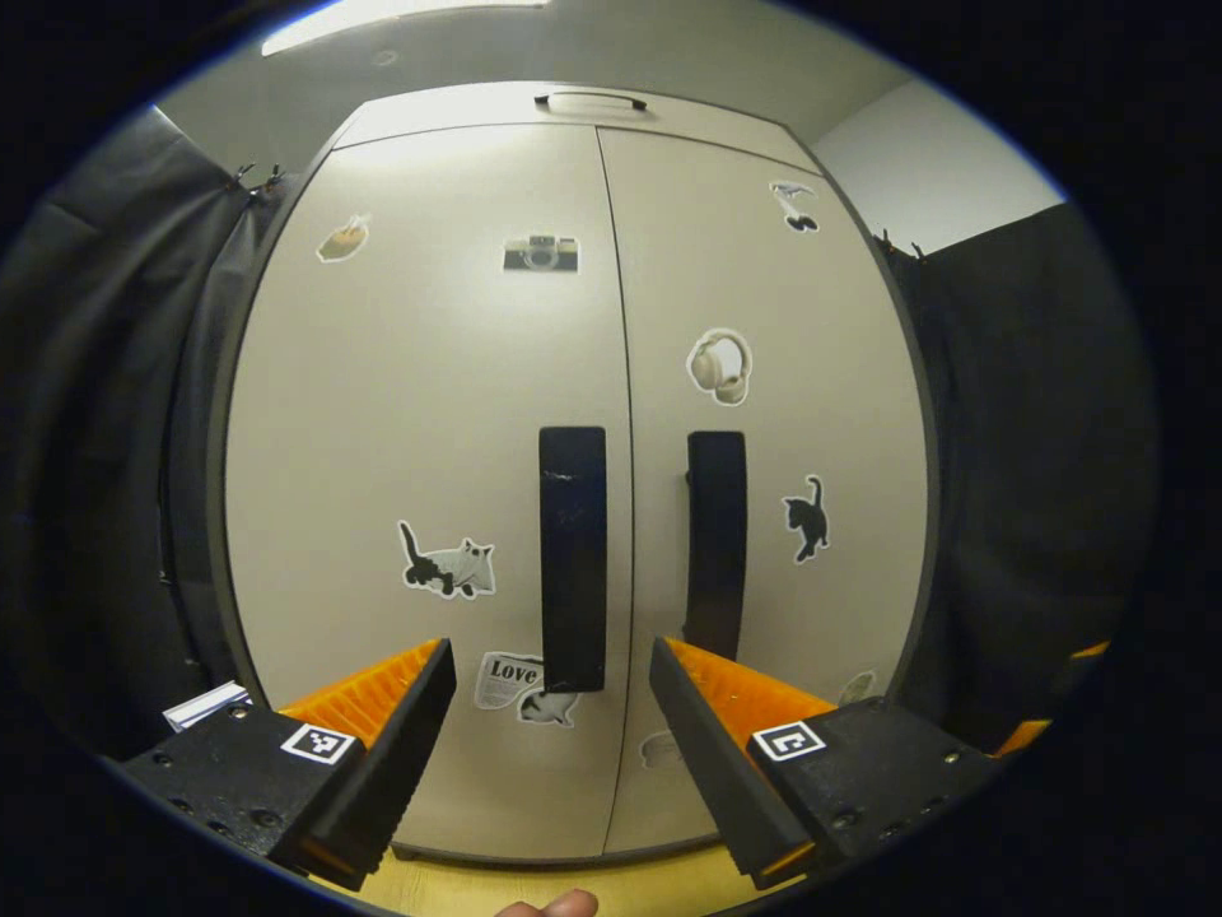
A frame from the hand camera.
5 cm of clearance, enough for the black handle at [568, 443]? Answer yes or no. Answer: Yes
How much is the distance from the black handle at [568, 443] to the cat sticker at [448, 571]? A rough figure will do. Answer: 10 cm
Estimate how far from the lens the cat sticker at [448, 571] is. A rough figure will do. Answer: 19 cm
